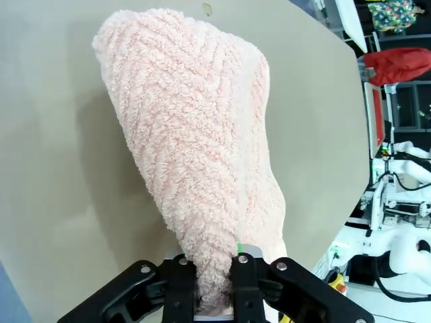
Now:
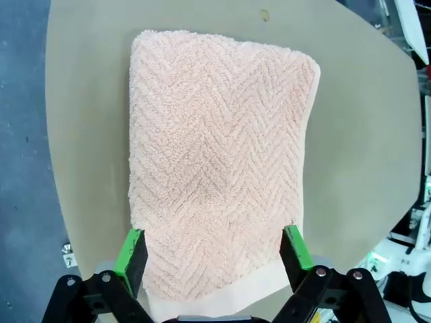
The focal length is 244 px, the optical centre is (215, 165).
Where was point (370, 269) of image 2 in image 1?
[331, 257]
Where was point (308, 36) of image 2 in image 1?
[253, 30]
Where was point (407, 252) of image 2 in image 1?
[367, 235]
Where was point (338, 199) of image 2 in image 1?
[296, 196]
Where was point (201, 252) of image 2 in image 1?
hidden
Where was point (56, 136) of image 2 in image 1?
out of view
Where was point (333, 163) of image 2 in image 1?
[288, 160]
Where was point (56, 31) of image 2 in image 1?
out of view
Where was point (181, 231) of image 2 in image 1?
hidden
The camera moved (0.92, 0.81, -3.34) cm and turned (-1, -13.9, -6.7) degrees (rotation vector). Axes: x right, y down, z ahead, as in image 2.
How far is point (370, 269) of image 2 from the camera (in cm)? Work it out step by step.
Same point in image 1: (331, 257)
Lens distortion: too large to triangulate
Depth by eye ≈ 81.4 cm
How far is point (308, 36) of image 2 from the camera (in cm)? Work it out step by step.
Same point in image 1: (253, 30)
Lens distortion: too large to triangulate
Depth by eye ≈ 33.1 cm
